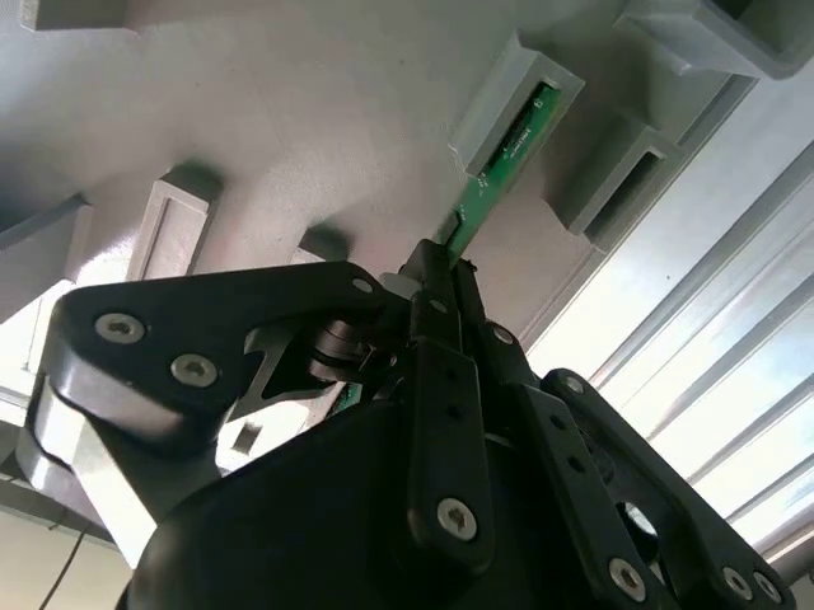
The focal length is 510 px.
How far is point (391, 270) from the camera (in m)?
0.182
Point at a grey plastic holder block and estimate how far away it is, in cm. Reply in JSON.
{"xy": [522, 69], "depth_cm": 13.1}
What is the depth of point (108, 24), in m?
0.134
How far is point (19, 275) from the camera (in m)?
0.152
